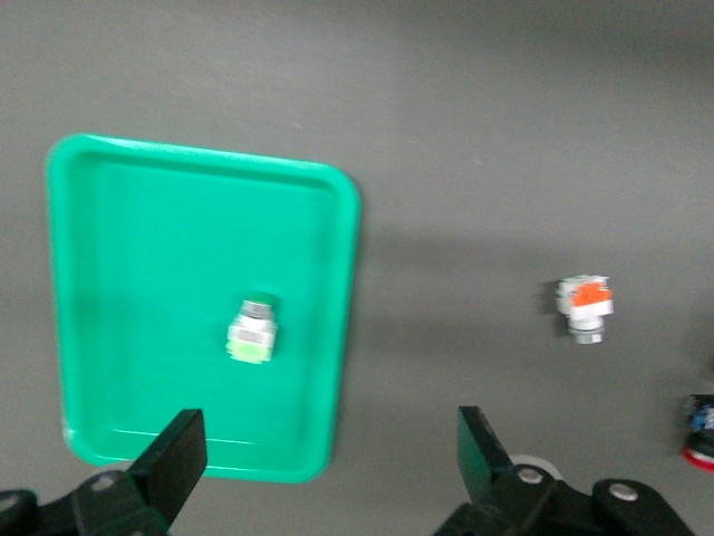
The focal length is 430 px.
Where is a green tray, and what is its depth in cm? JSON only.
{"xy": [146, 247], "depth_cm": 40.9}
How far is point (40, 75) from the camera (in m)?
0.367
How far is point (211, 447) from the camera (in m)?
0.464
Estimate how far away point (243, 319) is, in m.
0.405
